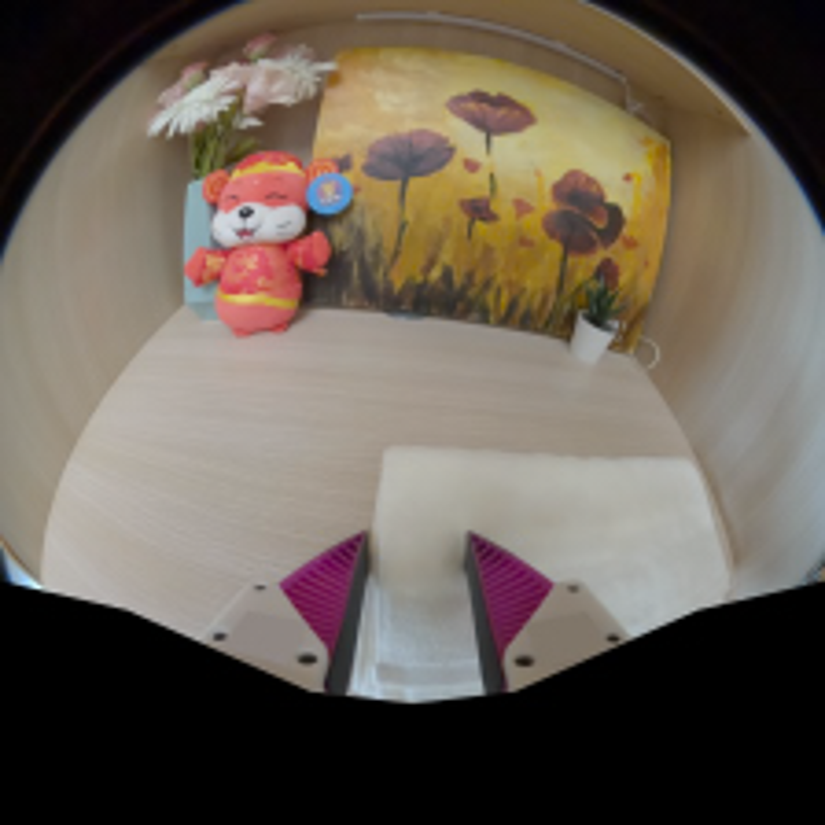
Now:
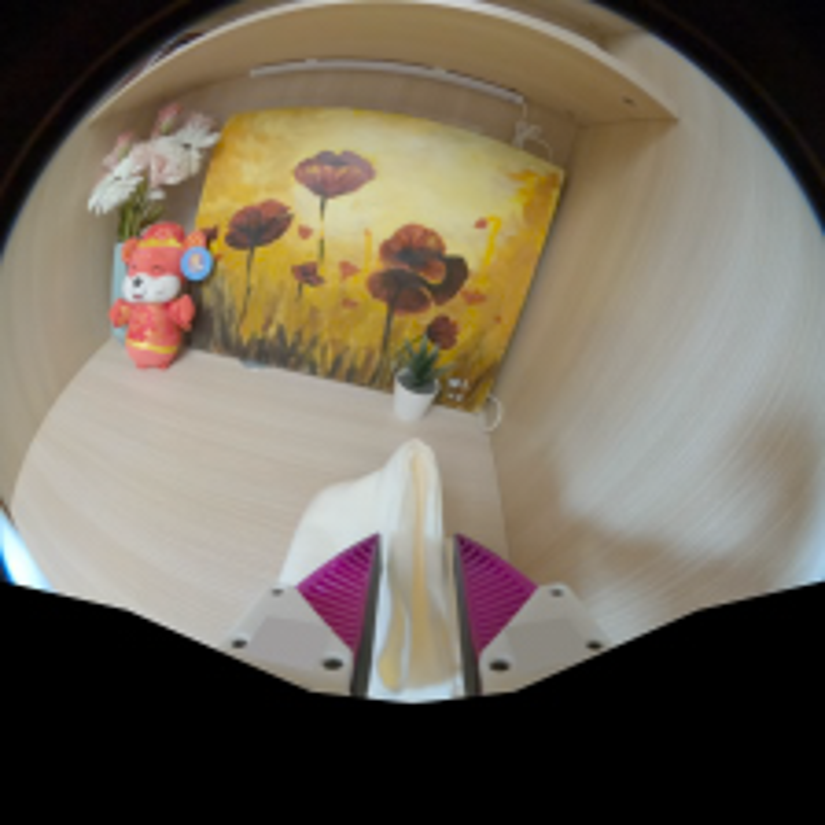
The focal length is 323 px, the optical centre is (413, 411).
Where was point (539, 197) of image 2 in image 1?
[660, 161]
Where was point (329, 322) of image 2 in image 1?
[505, 262]
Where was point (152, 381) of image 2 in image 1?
[270, 347]
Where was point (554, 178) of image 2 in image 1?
[664, 147]
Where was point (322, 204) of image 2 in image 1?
[487, 139]
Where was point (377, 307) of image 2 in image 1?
[553, 247]
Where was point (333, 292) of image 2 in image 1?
[509, 230]
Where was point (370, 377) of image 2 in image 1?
[544, 321]
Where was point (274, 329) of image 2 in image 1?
[438, 271]
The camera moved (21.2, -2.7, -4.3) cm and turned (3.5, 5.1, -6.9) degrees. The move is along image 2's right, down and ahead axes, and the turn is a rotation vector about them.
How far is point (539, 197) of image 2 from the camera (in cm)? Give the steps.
Match in image 1: (660, 161)
Lens distortion: too large to triangulate
Depth by eye ~ 32.0 cm
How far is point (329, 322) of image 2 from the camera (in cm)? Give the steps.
Match in image 1: (505, 262)
Lens distortion: too large to triangulate
Depth by eye ~ 41.5 cm
